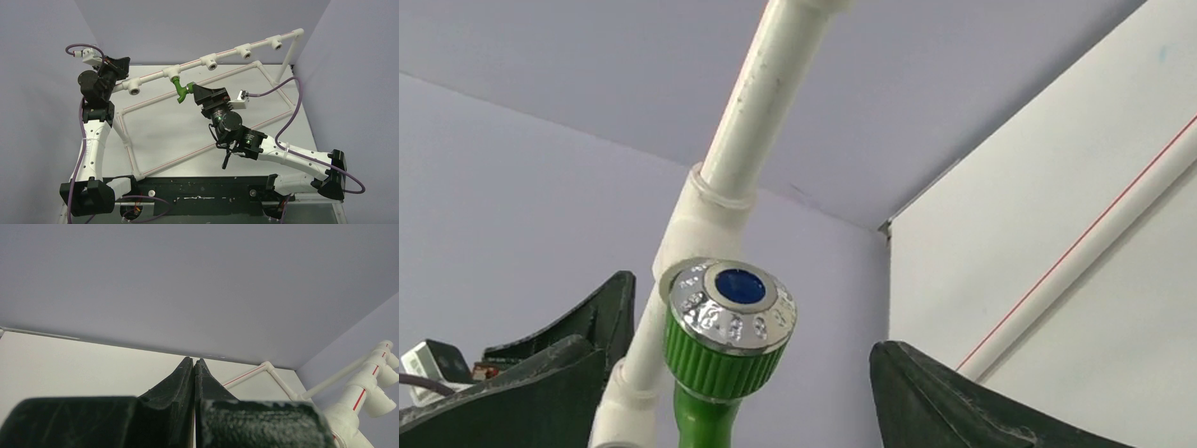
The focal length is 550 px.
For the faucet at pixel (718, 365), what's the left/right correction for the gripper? 0.5 cm to the left.
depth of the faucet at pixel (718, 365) About 15.5 cm.
